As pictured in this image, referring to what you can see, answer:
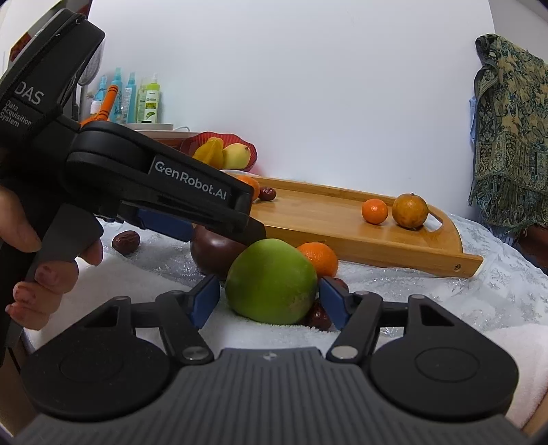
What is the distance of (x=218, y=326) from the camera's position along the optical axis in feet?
0.46

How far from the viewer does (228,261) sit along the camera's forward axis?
18.5cm

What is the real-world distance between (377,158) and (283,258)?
2.317ft

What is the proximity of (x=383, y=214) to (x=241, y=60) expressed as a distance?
725 mm

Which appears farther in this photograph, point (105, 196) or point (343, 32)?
point (343, 32)

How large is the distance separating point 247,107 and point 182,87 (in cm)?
28.4

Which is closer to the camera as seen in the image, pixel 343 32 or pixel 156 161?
pixel 156 161

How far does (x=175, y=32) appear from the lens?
0.76 m

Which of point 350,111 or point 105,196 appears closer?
point 105,196

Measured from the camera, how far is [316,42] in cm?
66.7

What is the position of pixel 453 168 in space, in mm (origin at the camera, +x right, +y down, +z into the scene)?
(585, -160, 659)

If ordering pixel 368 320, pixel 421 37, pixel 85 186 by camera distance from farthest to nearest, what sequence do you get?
pixel 421 37
pixel 85 186
pixel 368 320

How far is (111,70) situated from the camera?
829mm

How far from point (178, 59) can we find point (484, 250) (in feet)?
3.52

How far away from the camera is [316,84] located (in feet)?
2.33

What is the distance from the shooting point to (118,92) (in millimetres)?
575

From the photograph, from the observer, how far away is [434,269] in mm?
210

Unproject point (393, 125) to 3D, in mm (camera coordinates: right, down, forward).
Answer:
(373, -287, 684)

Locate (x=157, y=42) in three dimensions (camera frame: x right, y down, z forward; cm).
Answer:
(-47.1, -72.6, 78.5)

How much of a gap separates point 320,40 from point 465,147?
0.58 m

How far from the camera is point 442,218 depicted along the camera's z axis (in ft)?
0.93

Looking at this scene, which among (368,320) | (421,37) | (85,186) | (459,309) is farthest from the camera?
(421,37)

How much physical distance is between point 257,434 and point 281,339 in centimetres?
10.6
